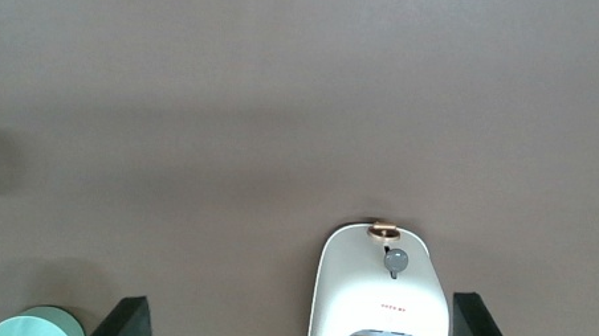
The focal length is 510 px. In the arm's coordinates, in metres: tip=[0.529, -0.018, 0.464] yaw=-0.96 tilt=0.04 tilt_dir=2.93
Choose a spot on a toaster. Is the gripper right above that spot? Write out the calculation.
Toaster: pixel (382, 320)
Going straight down, the gripper lands at: (333, 112)
Error right in the picture ≈ 0.048 m
Error up in the picture ≈ -0.185 m
Picture right, in the arm's axes = (cos(yaw), sin(yaw)) = (cos(-0.96), sin(-0.96)) = (0.574, -0.819)
Picture up, in the arm's axes = (-sin(yaw), cos(yaw)) = (0.819, 0.574)
Move = error right × picture right + error up × picture up = 0.048 × (0.574, -0.819) + (-0.185) × (0.819, 0.574) = (-0.124, -0.146) m
Goal = tip + move = (0.529, -0.018) + (-0.124, -0.146) = (0.405, -0.164) m
Distance to move = √((-0.124)² + (-0.146)²) = 0.192 m
Lined up (within 0.02 m)? 0.192 ≥ 0.02, so no
